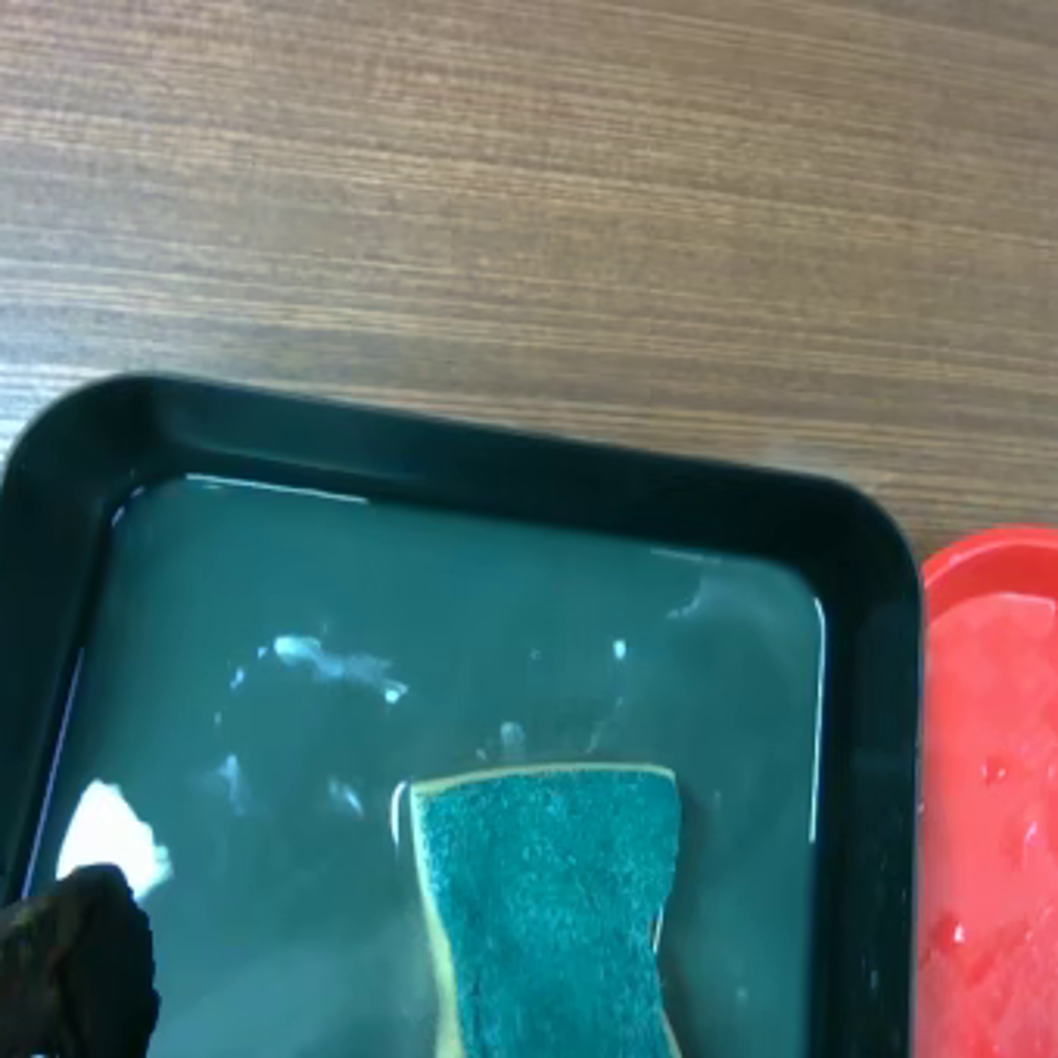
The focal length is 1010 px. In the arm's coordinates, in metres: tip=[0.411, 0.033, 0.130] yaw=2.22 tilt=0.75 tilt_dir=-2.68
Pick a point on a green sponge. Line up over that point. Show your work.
Green sponge: at (543, 838)
Going straight down, the gripper lands at: (551, 883)
Error right in the image: about -0.003 m
Error up in the image: about 0.008 m
Image right, in the arm's axes = (cos(yaw), sin(yaw)) = (cos(2.22), sin(2.22)) = (-0.605, 0.797)
Image up, in the arm's axes = (-sin(yaw), cos(yaw)) = (-0.797, -0.605)
Move = error right * image right + error up * image up = -0.003 * (-0.605, 0.797) + 0.008 * (-0.797, -0.605) = (-0.005, -0.007) m
Goal = tip + move = (0.411, 0.033) + (-0.005, -0.007) = (0.406, 0.026) m
Length of the move = sqrt((-0.005)^2 + (-0.007)^2) = 0.009 m
Lined up to begin with (within 0.02 m)? 0.009 < 0.02, so yes
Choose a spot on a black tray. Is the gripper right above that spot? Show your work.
Black tray: at (141, 430)
Going straight down, the gripper lands at: (551, 883)
Error right in the image: about -0.089 m
Error up in the image: about 0.091 m
Image right, in the arm's axes = (cos(yaw), sin(yaw)) = (cos(2.22), sin(2.22)) = (-0.605, 0.797)
Image up, in the arm's axes = (-sin(yaw), cos(yaw)) = (-0.797, -0.605)
Move = error right * image right + error up * image up = -0.089 * (-0.605, 0.797) + 0.091 * (-0.797, -0.605) = (-0.019, -0.126) m
Goal = tip + move = (0.411, 0.033) + (-0.019, -0.126) = (0.392, -0.093) m
Length of the move = sqrt((-0.019)^2 + (-0.126)^2) = 0.127 m
Lined up (within 0.02 m)? 0.127 >= 0.02, so no
